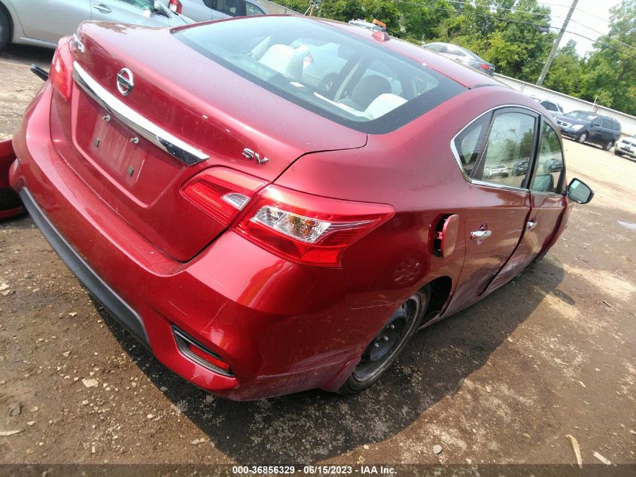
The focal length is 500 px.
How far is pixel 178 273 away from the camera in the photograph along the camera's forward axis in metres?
1.74

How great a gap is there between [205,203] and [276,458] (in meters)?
1.14

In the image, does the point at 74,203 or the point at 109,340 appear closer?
the point at 74,203

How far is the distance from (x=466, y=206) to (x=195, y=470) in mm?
1627

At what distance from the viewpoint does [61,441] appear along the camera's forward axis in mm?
1917

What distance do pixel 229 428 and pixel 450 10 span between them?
171ft

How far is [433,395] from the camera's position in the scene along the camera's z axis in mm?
2809

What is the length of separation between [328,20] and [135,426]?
254cm

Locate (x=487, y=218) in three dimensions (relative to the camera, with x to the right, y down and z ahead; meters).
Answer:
(0.88, -0.10, 2.59)

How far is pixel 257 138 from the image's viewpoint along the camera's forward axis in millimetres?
1689

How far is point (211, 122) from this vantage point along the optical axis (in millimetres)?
1733

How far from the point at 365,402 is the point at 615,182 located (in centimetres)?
1353

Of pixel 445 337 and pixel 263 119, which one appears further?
pixel 445 337

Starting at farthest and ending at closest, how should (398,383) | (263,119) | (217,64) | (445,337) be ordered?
(445,337), (398,383), (217,64), (263,119)

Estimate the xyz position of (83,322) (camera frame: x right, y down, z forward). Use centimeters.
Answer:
(-119, 43, 254)

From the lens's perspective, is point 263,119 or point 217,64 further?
point 217,64

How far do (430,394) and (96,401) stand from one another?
1.73 metres

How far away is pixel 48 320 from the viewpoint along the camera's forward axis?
2.49 m

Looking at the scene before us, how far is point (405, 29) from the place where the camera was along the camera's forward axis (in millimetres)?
46062

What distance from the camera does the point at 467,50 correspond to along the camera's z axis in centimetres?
1847

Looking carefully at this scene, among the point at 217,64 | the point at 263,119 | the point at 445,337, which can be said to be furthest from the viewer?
the point at 445,337

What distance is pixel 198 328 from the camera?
1706mm

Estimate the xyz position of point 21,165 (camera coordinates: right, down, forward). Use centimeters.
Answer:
(-138, -34, 233)
